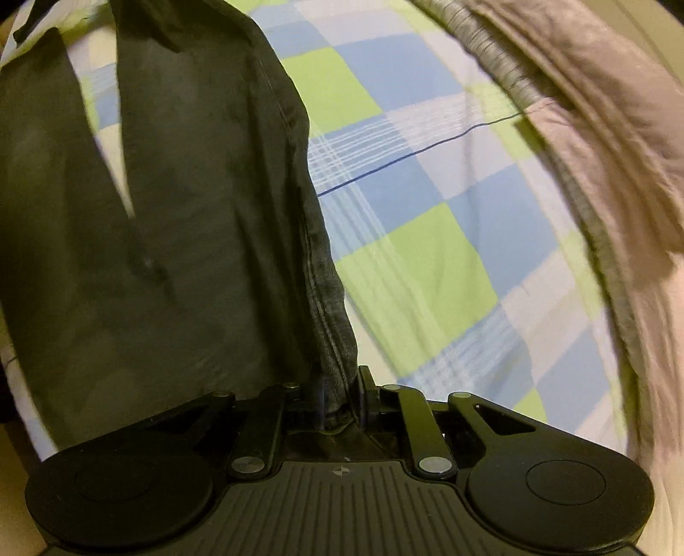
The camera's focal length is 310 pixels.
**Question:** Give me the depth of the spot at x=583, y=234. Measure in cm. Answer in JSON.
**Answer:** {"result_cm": 43}

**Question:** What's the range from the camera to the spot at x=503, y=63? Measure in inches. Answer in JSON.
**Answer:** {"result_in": 15}

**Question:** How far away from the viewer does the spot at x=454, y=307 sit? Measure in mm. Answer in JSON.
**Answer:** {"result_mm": 372}

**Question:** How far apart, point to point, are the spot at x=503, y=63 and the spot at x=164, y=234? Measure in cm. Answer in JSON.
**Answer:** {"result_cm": 58}

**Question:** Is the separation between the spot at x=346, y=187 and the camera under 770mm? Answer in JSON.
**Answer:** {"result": true}

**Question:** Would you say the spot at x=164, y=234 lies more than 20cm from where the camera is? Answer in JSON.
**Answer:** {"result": true}

